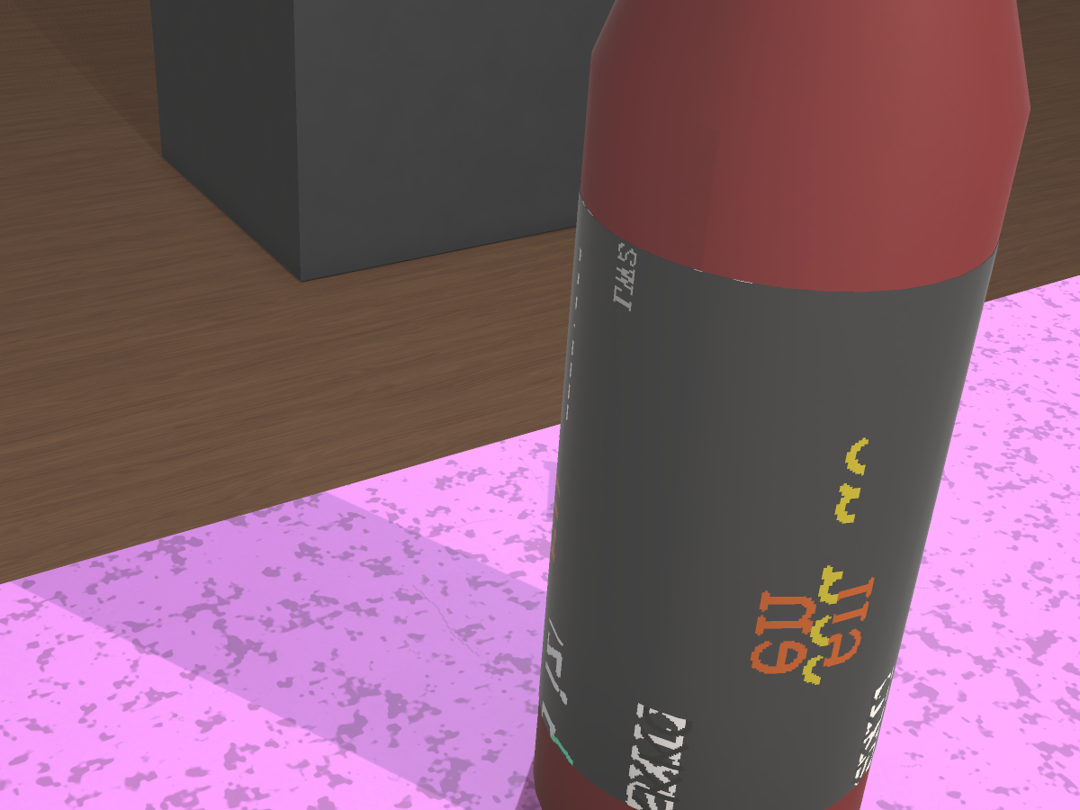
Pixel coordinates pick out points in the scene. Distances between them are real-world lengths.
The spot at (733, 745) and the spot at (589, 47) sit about 2121 millimetres from each other.
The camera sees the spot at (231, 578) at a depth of 243 millimetres.
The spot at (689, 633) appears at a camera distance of 166 millimetres.
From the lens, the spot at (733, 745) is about 173 millimetres away.
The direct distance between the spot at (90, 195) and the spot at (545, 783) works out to 2316 millimetres.
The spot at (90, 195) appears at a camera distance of 2351 millimetres.
